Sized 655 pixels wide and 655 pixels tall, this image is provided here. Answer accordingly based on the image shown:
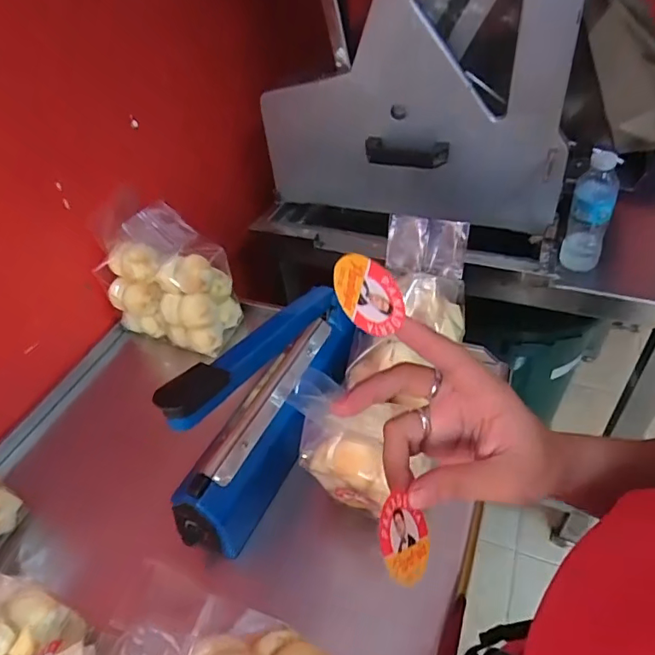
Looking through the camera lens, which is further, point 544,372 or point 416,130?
point 544,372

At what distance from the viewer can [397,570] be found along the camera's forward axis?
24.9cm

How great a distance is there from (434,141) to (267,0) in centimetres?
43.0

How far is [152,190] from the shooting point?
1312 millimetres

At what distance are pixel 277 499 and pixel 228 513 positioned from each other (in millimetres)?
69

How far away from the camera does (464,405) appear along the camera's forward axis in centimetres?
27.8

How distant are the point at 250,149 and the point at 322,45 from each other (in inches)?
10.59

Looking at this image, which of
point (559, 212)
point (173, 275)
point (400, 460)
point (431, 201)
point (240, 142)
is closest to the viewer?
point (400, 460)

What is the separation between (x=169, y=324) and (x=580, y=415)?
1236 mm

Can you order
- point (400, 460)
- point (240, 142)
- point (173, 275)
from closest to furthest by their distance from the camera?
point (400, 460) < point (173, 275) < point (240, 142)

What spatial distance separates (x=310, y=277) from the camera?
39.91 inches

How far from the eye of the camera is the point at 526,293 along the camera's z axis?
798mm

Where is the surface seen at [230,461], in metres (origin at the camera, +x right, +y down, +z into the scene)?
(-0.101, 0.140, 0.528)

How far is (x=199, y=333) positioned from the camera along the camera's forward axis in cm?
73.3

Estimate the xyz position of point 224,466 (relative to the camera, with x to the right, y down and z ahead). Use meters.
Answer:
(-0.106, 0.144, 0.524)

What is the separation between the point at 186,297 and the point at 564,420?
3.981ft

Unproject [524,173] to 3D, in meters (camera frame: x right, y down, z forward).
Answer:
(0.328, -0.256, 0.842)

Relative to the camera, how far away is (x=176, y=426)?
0.44 metres

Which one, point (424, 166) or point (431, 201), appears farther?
point (431, 201)

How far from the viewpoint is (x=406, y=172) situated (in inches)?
31.82

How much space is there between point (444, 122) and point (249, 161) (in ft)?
1.56

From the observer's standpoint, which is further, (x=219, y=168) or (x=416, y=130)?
(x=219, y=168)

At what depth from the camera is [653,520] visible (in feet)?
0.77
